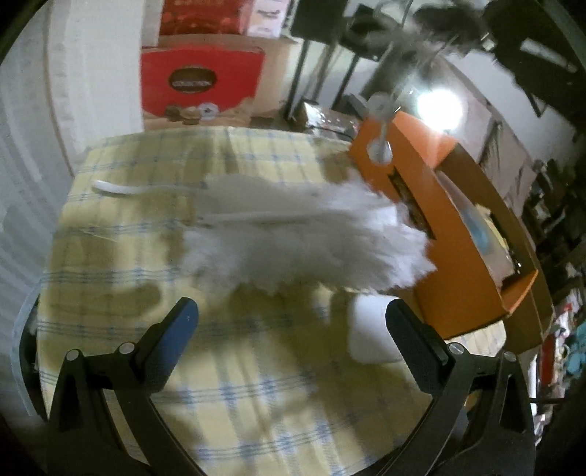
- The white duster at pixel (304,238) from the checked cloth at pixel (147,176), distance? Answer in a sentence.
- distance from the white duster at pixel (304,238) to the checked cloth at pixel (147,176) is roughly 7.2 inches
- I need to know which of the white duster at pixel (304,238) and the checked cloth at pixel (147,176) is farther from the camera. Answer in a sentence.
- Of the white duster at pixel (304,238) and the checked cloth at pixel (147,176), the one farther from the camera is the checked cloth.
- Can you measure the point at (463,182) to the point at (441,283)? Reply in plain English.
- Straight-line distance, the point at (463,182) to the point at (441,283): 11.6 inches.
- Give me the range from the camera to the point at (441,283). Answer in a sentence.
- The camera's distance to the point at (441,283) comes out to 7.0 inches.
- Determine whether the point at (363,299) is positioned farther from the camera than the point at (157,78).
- no
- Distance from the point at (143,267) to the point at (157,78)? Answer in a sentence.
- The point at (143,267) lies at a distance from the point at (157,78) of about 18.6 inches.
